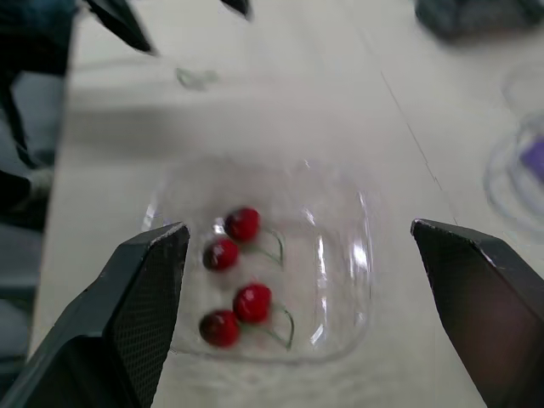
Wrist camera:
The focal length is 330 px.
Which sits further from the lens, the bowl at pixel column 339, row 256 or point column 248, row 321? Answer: The bowl at pixel column 339, row 256 lies farther out.
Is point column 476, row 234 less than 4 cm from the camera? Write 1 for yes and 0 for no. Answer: 0
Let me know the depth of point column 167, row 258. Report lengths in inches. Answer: Around 3.2 in.
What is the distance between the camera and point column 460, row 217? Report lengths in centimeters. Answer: The camera is 33.8 cm from point column 460, row 217.
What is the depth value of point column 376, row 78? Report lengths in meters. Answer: About 0.438 m from the camera.
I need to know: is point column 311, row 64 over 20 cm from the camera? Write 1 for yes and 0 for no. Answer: 1
